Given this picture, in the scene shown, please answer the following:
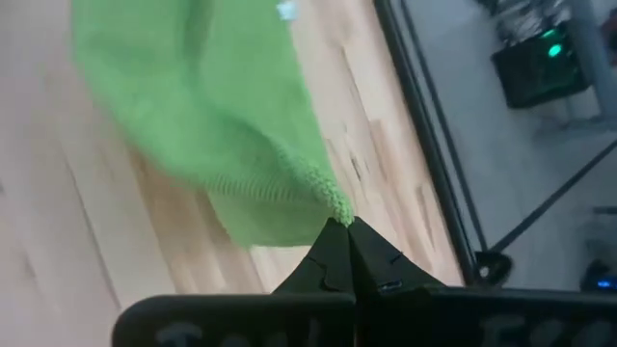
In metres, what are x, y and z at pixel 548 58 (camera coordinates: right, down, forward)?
(1.716, -0.848, 2.237)

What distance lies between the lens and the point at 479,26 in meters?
2.435

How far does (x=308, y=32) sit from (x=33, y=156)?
33.3 cm

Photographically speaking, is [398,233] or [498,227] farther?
[498,227]

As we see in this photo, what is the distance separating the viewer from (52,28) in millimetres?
270

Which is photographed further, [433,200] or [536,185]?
[536,185]

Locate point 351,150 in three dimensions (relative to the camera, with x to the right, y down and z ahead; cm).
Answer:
(5.5, -3.4, 42.7)

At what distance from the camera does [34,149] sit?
25.0cm

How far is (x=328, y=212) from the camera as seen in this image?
10.7 cm

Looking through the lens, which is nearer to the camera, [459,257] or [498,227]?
[459,257]

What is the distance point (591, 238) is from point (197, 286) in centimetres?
370.5

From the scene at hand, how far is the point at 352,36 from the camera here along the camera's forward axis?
0.464m

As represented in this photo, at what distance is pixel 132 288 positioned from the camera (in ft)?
0.886

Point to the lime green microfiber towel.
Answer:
[183, 106]

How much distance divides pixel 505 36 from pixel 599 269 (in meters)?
2.169

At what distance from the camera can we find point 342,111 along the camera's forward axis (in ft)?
1.410

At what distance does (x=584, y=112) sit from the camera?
2.511 meters

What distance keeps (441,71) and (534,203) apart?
1.317 m
